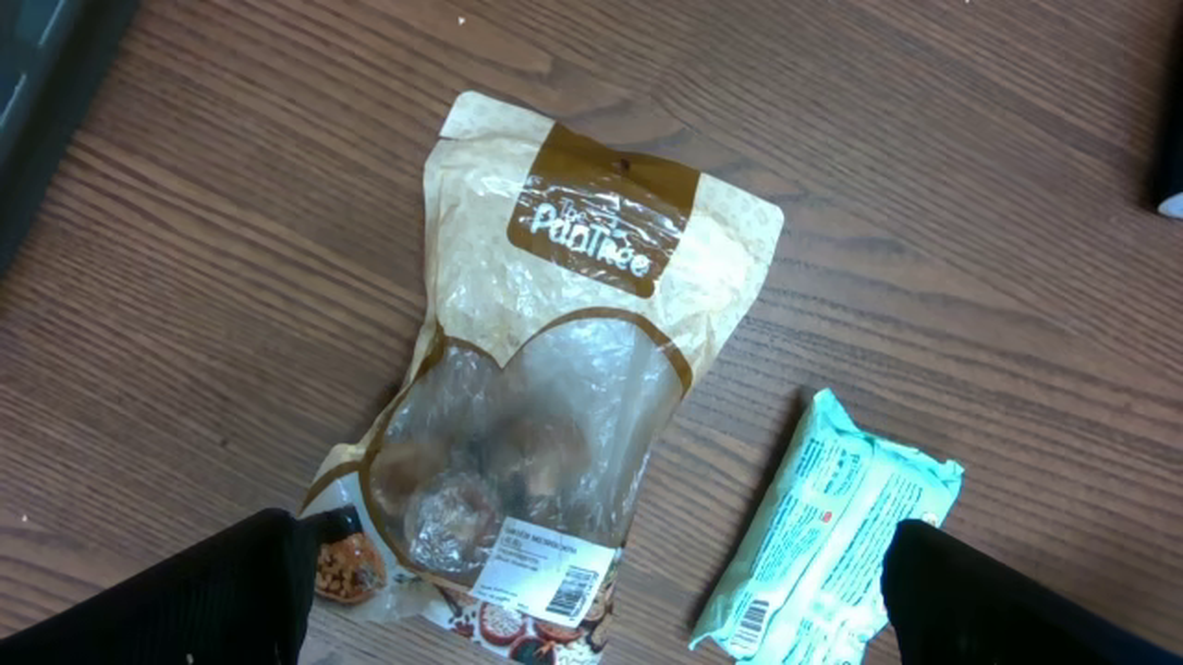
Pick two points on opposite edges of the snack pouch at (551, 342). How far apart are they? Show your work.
Physical size: about 20.8 cm
Endpoints: (449, 629), (619, 154)
Apparent size = sqrt((619 - 449)^2 + (629 - 154)^2) = 505 px
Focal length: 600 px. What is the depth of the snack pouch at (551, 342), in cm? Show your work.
Depth = focal length * physical size / apparent size = 600 * 20.8 / 505 = 24.7 cm
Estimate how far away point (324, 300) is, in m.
0.264
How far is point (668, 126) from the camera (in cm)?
27.5
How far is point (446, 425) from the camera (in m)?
0.233
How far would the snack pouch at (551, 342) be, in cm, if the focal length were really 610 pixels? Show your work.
Depth = focal length * physical size / apparent size = 610 * 20.8 / 505 = 25.1 cm
